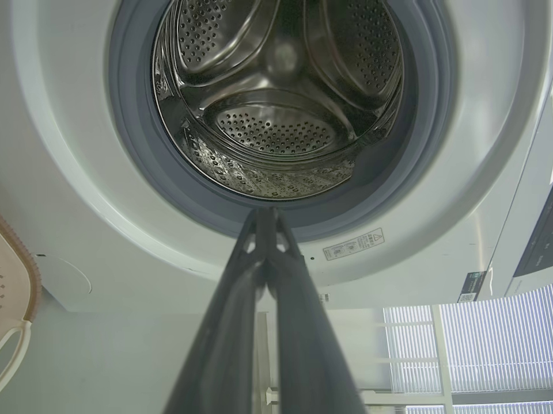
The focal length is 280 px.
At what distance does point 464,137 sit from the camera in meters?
0.280

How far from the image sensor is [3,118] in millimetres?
288

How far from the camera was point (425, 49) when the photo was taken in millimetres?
237

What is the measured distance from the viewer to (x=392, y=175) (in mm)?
313

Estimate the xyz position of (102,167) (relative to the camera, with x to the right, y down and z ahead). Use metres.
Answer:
(-0.213, -0.048, 0.338)

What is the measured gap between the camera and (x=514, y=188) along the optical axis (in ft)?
0.964

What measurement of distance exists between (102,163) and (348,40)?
21.38 inches

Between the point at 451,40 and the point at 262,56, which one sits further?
the point at 262,56

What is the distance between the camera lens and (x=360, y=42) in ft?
1.938

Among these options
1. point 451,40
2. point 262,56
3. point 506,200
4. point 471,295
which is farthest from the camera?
point 262,56

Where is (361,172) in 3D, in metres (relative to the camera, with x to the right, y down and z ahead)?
(0.113, -0.047, 0.375)

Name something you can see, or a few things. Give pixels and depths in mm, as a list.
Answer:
- drum [278, 98]: 695 mm

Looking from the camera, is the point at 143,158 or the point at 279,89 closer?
the point at 143,158

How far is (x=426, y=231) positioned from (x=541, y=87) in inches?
7.11

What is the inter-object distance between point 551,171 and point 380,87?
0.435 metres

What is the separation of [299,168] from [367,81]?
25.8 cm

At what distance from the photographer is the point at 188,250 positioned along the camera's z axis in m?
0.412

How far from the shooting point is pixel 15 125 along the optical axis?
29.2 centimetres
